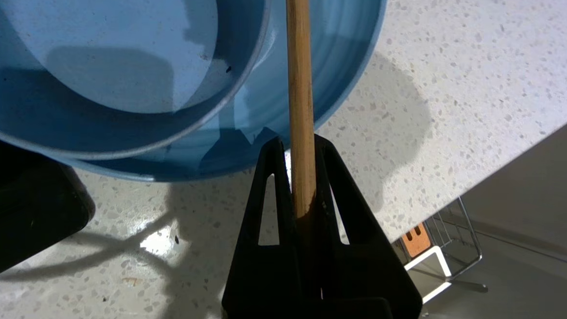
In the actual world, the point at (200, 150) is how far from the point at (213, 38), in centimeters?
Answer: 6.0 cm
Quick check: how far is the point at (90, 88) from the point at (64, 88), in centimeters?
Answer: 1.2 cm
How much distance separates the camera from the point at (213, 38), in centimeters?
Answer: 16.4 cm
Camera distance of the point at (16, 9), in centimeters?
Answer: 14.6 cm
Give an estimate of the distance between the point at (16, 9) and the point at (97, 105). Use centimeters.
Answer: 5.6 cm
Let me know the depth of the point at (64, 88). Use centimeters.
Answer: 15.3 cm
